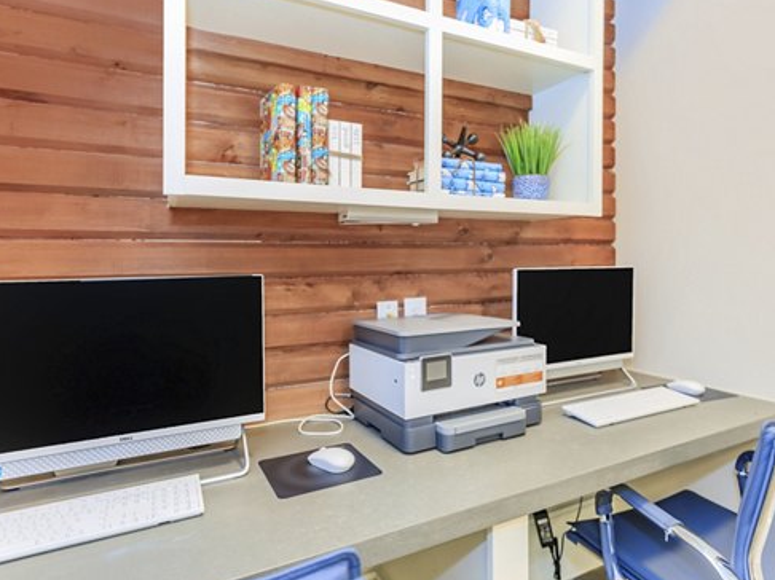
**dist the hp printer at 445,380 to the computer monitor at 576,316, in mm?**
Around 532 millimeters, point to point.

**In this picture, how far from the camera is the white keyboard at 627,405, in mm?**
I'd say 1439 millimeters.

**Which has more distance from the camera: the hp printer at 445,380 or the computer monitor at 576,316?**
The computer monitor sits farther back.

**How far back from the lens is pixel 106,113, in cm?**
119.3 centimeters from the camera.

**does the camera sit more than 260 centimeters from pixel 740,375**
No

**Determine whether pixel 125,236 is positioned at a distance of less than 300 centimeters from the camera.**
Yes

